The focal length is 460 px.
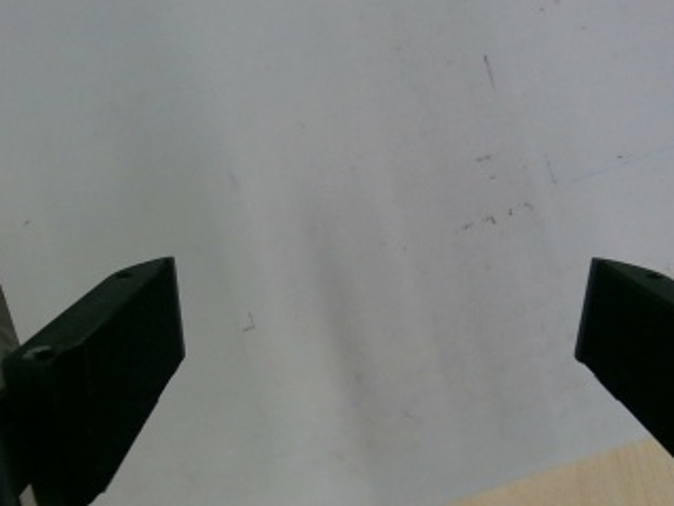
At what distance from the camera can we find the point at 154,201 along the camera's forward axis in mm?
204

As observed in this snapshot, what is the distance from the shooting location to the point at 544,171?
207 millimetres

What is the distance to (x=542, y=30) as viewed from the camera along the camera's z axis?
0.207m

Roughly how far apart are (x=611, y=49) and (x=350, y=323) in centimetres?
17.2

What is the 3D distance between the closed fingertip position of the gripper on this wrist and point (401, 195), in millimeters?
102

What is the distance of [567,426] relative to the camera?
0.209m

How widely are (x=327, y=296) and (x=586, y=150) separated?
0.135 meters

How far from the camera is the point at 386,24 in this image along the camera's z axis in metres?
0.205

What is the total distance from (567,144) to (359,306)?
12.0 cm

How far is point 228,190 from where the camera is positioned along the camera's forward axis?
0.671ft

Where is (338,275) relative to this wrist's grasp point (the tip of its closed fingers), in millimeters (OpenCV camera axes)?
(-8, 1, 93)

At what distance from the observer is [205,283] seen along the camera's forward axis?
0.670ft

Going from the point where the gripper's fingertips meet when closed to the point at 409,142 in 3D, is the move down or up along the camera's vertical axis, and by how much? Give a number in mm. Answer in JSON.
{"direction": "up", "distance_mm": 58}

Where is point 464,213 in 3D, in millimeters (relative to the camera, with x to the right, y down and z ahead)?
(57, -18, 207)

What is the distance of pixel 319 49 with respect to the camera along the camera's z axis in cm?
20.5

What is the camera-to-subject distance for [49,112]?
7.99 inches

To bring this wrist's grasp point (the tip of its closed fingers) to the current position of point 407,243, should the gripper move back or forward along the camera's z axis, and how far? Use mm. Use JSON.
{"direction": "forward", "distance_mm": 94}

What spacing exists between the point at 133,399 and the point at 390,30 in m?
0.188

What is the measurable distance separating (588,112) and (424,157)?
7.8 centimetres

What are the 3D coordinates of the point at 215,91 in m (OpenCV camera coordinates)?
(-0.054, -0.072, 0.204)

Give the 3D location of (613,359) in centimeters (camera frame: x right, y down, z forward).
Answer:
(5.4, 2.1, 8.9)
